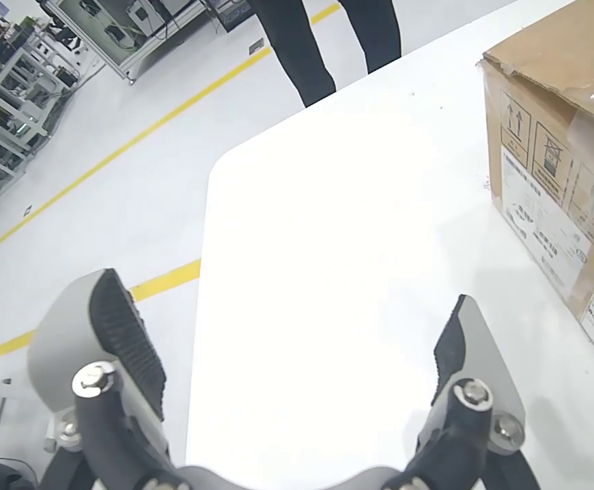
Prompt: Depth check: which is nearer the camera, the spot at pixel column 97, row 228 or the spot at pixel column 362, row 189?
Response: Between the spot at pixel column 97, row 228 and the spot at pixel column 362, row 189, the one closer to the camera is the spot at pixel column 362, row 189.

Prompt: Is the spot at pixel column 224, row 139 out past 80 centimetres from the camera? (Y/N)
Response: Y

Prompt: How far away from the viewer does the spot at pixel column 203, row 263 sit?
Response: Seen from the camera, the spot at pixel column 203, row 263 lies at a depth of 50 centimetres.

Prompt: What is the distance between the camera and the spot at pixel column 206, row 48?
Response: The depth of the spot at pixel column 206, row 48 is 254 centimetres.

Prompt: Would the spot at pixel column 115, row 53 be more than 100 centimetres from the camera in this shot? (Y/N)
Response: Y

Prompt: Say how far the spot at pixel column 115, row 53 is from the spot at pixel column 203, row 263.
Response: The distance from the spot at pixel column 115, row 53 to the spot at pixel column 203, row 263 is 323 centimetres.

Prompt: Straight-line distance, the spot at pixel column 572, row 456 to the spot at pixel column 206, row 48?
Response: The actual distance between the spot at pixel column 572, row 456 and the spot at pixel column 206, row 48 is close to 297 centimetres.

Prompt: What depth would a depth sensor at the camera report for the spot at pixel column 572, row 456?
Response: In this image, the depth of the spot at pixel column 572, row 456 is roughly 22 centimetres.

